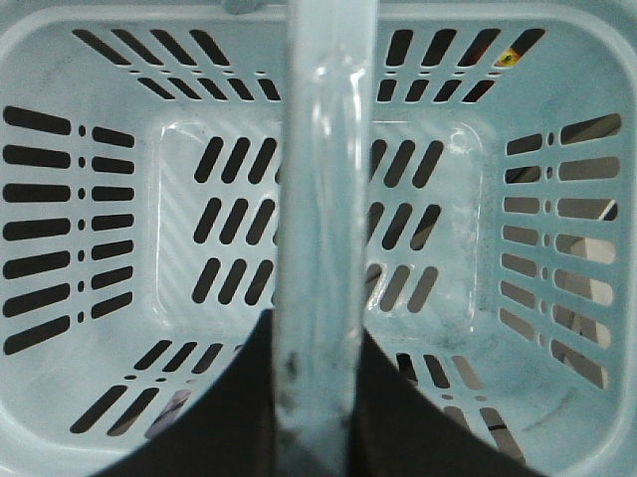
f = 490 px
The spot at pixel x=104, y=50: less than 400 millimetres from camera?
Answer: Yes
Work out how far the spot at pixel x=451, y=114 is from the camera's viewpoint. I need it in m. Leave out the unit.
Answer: 0.306
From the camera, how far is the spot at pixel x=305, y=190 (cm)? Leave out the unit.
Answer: 8.0
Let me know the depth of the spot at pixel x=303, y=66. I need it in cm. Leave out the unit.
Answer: 7.8
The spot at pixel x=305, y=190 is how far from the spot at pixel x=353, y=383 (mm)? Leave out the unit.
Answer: 31
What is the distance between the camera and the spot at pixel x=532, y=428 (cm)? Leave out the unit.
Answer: 21.3
